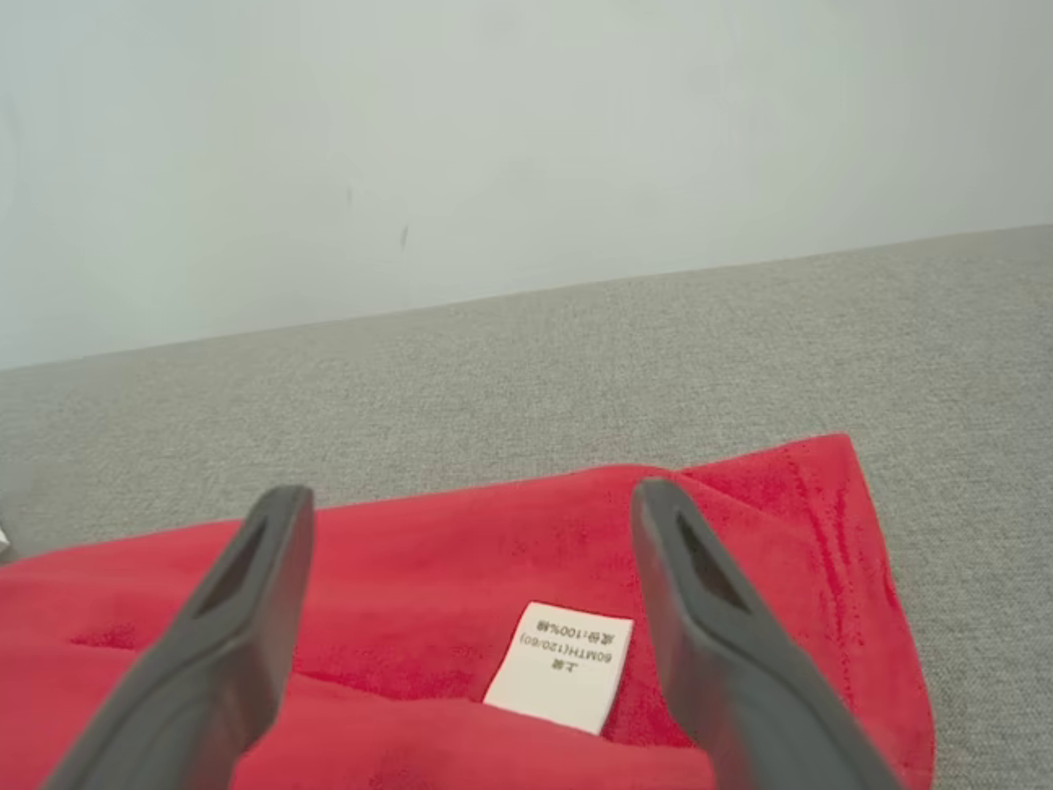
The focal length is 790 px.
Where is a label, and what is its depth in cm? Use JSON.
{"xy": [566, 665], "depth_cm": 18.9}
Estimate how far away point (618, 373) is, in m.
0.329
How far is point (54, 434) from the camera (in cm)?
36.9
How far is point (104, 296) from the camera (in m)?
0.637
